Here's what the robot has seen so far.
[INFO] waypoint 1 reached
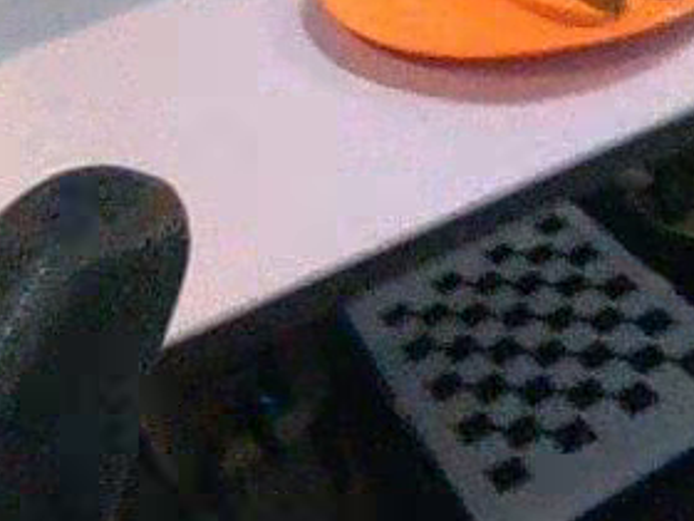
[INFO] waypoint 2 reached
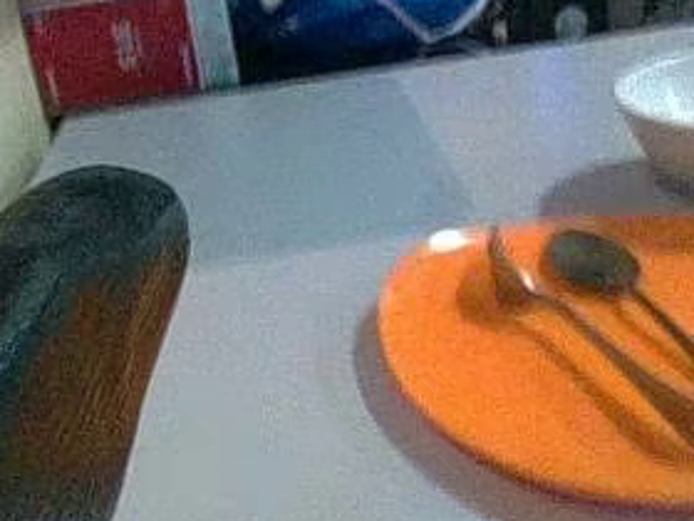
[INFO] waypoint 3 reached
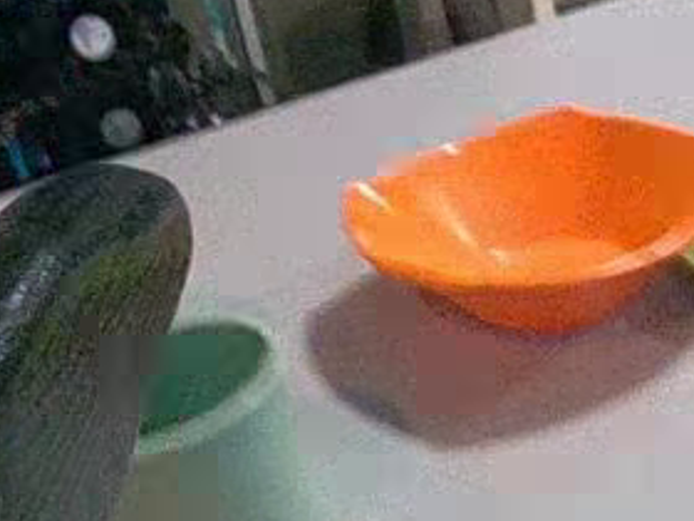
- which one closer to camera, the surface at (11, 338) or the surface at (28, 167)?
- The surface at (11, 338), it seems.
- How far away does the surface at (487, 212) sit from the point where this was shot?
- 509 mm or so.
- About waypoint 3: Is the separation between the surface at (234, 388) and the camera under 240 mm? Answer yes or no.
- No.
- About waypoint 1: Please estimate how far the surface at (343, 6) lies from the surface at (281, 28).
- I get 43 mm.
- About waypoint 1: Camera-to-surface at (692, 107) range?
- I'd say 357 mm.
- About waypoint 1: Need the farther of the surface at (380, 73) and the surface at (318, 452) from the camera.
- The surface at (318, 452) lies farther out.
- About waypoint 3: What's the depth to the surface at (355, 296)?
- About 525 mm from the camera.
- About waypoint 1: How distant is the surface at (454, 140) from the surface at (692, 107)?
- It comes to 89 mm.
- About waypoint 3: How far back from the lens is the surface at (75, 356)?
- Looks like 78 mm.
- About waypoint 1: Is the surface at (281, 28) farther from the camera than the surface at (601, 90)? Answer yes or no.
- Yes.
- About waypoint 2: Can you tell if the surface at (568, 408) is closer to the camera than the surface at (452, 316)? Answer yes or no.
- Yes.
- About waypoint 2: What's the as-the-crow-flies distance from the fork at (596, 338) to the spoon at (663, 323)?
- I get 29 mm.
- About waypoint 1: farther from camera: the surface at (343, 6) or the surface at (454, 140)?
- The surface at (343, 6) lies farther out.
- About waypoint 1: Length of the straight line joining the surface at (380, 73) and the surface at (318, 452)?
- Roughly 603 mm.
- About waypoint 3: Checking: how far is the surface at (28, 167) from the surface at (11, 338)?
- Best guess: 1046 mm.
